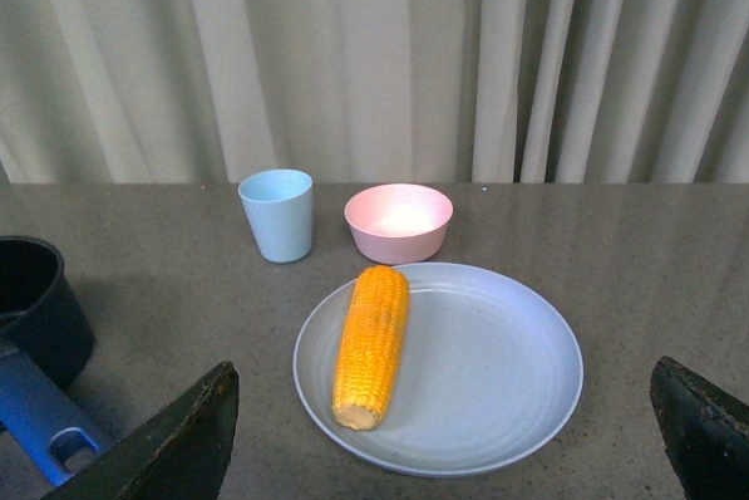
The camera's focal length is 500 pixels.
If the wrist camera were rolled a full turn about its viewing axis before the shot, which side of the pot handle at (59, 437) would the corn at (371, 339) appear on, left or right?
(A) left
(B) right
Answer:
(B) right
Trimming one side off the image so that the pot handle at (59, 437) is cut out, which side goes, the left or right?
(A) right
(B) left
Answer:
(B) left
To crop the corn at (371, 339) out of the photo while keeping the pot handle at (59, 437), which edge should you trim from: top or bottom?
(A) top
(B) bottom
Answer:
(A) top
